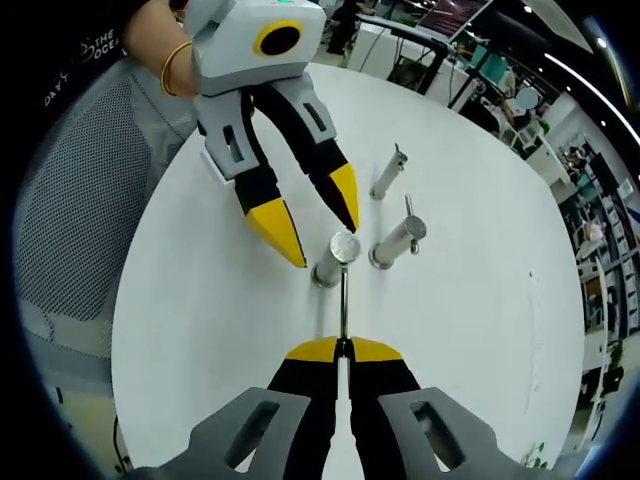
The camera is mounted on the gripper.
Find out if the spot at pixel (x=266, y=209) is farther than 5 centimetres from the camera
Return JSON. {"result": true}
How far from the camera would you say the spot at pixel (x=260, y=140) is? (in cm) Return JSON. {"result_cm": 22.9}
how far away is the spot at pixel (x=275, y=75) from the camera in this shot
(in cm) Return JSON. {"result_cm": 10.1}
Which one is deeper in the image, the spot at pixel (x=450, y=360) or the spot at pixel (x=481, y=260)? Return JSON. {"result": "spot at pixel (x=481, y=260)"}
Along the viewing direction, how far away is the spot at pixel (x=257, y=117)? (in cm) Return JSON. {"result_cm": 24.6}
